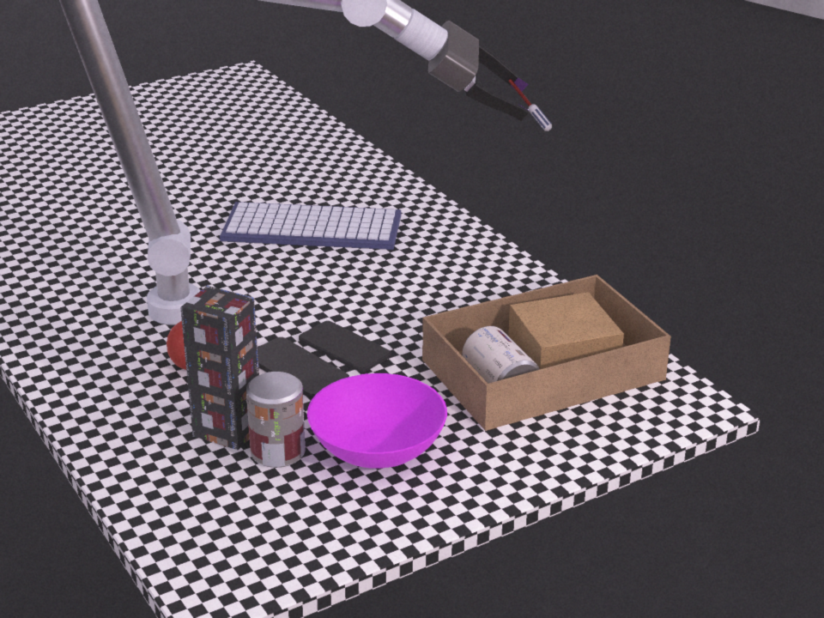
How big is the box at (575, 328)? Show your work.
Real span ≈ 15.4 cm
Edge pixels: (511, 339), (614, 322)
Apparent span = √((614 − 511)² + (339 − 322)²) = 104 px
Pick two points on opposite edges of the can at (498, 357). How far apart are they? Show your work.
Real span ≈ 6.7 cm
Edge pixels: (481, 375), (514, 342)
Apparent span = √((514 − 481)² + (375 − 342)²) = 47 px
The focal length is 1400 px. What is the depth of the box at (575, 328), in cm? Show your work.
Distance = focal length × real span / apparent span = 1400 × 15.4 / 104 = 207.3 cm
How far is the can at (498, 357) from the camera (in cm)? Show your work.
Distance = focal length × real span / apparent span = 1400 × 6.7 / 47 = 199.6 cm
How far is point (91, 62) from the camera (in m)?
1.974
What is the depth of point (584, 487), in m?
1.845
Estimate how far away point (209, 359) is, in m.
1.851
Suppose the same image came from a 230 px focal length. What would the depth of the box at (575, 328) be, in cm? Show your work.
Distance = focal length × real span / apparent span = 230 × 15.4 / 104 = 34.1 cm
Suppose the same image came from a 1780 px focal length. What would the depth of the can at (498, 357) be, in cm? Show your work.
Distance = focal length × real span / apparent span = 1780 × 6.7 / 47 = 253.7 cm
